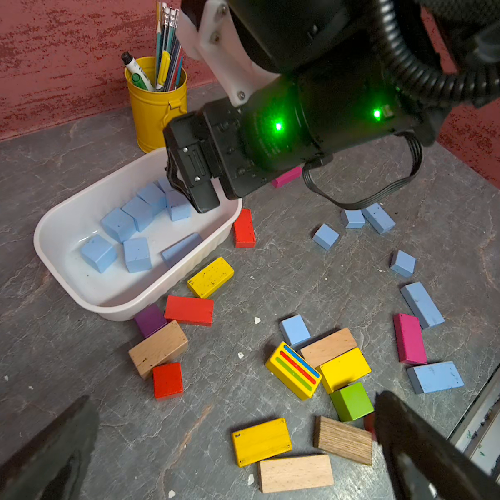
[request] Scanning this photo from top to bottom, which of the plain wooden block at (298, 473) or the small red cube at (168, 379) do you reach last?
[reply] the plain wooden block
[request] An instruction says 'move ___ from the small red cube at (168, 379) to reach the plain wooden block at (298, 473)' in the camera's view. Which word would make it wrong, right or left?
[reply] left
[request] If the small red cube at (168, 379) were nudged slightly to the left from the camera's view, would the small red cube at (168, 379) and the plain wooden block at (298, 473) end up further apart or closer together?
[reply] further apart
[request] Which side should I shove the white tray at (115, 294) from, right or left, so it slides out of the frame across the closer side edge?
[reply] right
[request] Which side, right or left, should the arm veer to deliberately nudge the white tray at (115, 294)?
[reply] left
